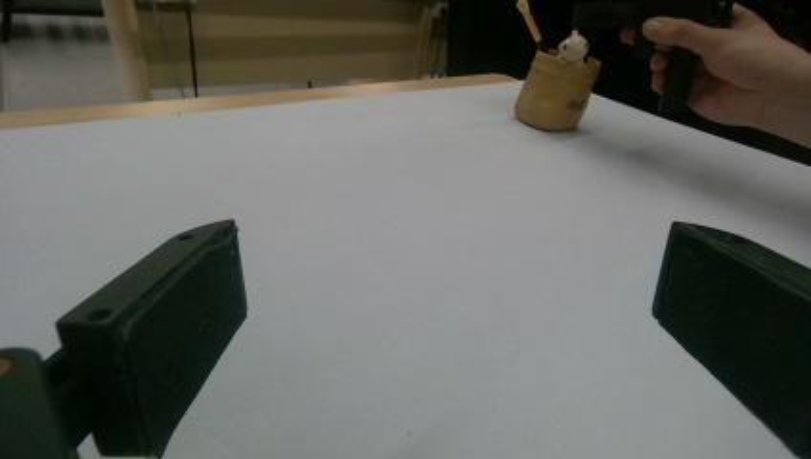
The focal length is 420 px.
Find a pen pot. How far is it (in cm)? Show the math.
Position in the image: (555, 90)
Endpoints: (541, 129), (566, 63)
Apparent size = √((566 − 541)² + (129 − 63)²) = 71 px
Actual size ≈ 7.3 cm
Distance from the camera = focal length × actual size ÷ apparent size = 420 × 7.3 ÷ 71 = 43.2 cm
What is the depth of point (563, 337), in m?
0.209
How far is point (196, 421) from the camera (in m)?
0.148
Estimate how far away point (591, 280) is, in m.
0.251
